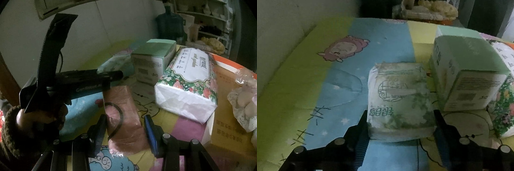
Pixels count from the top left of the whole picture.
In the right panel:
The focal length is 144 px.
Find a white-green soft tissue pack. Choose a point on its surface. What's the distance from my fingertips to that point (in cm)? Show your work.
Where the fingertips would meet: pixel (402, 113), depth ≈ 13.1 cm
White-green soft tissue pack: pixel (399, 100), depth ≈ 11.0 cm
Forward = object depth − fingertip depth = 11.0 − 13.1 = -2.1 cm
Right of the fingertips ≈ -0.2 cm
Down from the fingertips ≈ -1.6 cm
Straight-line distance = √(forward² + right² + down²) = √((-2.1)² + (-0.2)² + (-1.6)²) = 2.6 cm
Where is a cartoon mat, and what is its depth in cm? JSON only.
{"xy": [348, 81], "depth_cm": 18.0}
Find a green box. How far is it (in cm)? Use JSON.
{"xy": [463, 72], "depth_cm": 11.5}
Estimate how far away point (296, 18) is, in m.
0.233
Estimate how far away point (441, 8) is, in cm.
104.7
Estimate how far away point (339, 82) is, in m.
0.178
